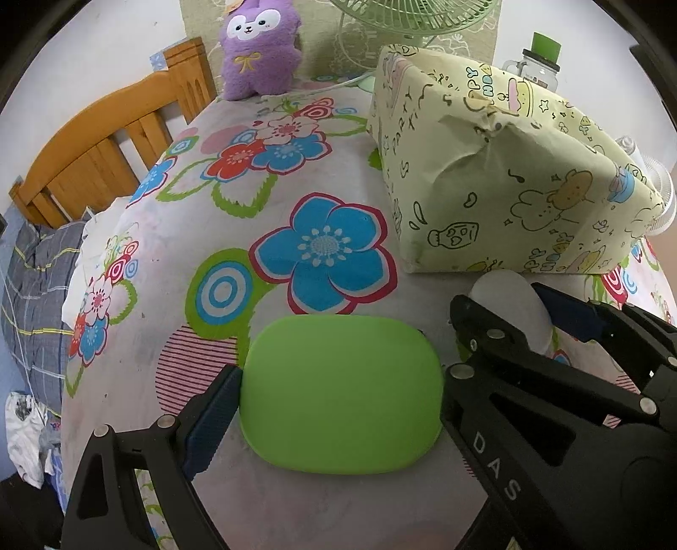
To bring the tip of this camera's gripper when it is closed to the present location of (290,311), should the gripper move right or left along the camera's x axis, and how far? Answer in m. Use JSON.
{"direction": "left", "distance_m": 0.027}

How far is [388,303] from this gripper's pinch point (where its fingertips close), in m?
0.039

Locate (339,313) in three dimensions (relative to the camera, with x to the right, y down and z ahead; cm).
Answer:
(-0.1, 0.9, 13.2)

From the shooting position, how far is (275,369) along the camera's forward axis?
4.22 inches

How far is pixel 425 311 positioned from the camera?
0.431ft

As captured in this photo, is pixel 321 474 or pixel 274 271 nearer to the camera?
pixel 321 474

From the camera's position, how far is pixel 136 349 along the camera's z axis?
123 mm

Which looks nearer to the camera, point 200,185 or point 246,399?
point 246,399

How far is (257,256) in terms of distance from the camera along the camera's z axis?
151 millimetres

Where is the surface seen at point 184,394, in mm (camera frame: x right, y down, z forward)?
(-83, 52, 112)

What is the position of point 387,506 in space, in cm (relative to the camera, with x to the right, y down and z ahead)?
(2.0, 9.4, 8.7)

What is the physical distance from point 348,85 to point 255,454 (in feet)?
1.524

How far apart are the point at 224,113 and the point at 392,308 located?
1.219 ft

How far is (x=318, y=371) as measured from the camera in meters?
0.107

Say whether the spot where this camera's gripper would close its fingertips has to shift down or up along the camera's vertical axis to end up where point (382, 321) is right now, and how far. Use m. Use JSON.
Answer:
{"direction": "up", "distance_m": 0.023}

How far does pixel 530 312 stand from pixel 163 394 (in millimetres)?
200

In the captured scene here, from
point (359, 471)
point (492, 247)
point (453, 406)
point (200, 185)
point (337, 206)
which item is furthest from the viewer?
point (200, 185)

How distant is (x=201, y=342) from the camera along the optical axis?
0.126m

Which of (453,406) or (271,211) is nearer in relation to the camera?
(453,406)

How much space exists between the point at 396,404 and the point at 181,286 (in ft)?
0.462

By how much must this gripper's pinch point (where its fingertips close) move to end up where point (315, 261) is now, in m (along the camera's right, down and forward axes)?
(-0.015, -0.054, 0.017)

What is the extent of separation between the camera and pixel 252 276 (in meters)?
0.145

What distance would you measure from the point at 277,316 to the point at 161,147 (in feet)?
1.917

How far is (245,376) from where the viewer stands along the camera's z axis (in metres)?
0.106

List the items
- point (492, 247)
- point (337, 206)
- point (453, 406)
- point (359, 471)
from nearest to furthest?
point (453, 406)
point (359, 471)
point (492, 247)
point (337, 206)

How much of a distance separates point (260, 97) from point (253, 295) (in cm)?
36.7

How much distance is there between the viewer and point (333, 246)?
153mm
